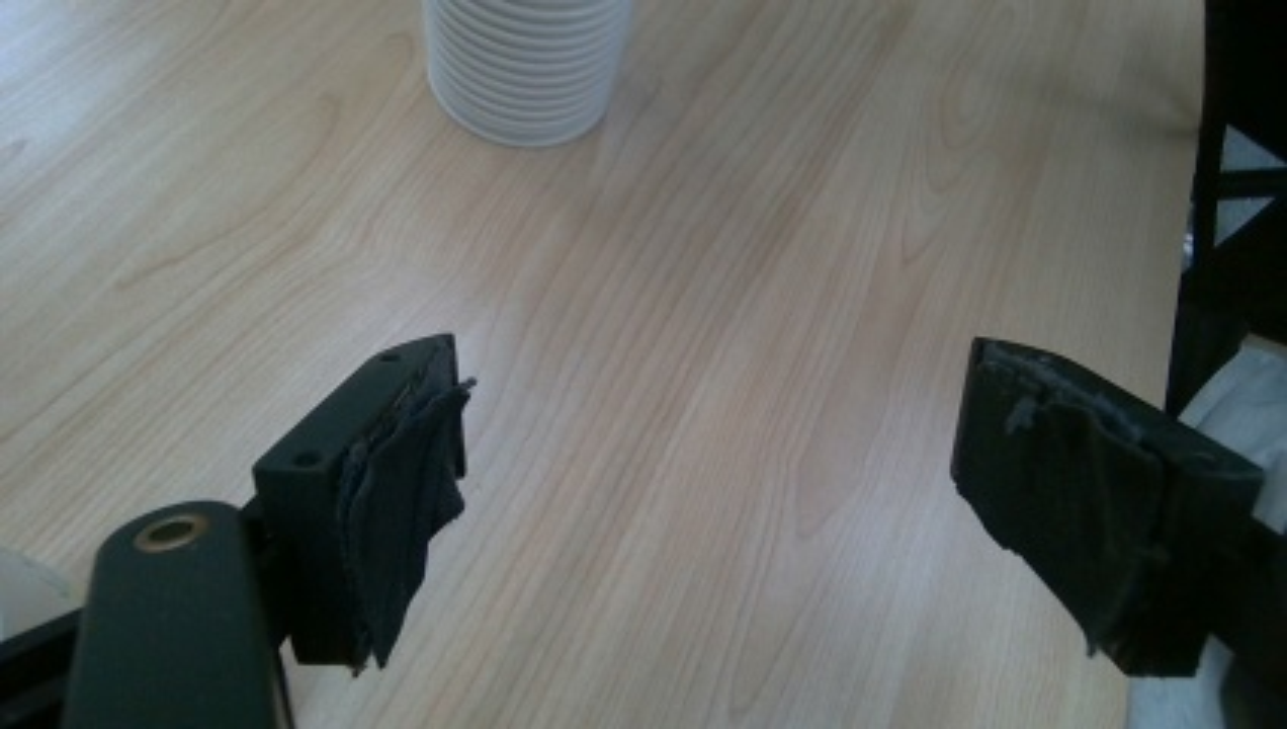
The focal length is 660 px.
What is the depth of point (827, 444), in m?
0.23
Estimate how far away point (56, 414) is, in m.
0.18
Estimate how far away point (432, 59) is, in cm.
23.9
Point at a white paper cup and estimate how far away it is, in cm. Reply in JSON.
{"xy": [523, 53], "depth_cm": 21.2}
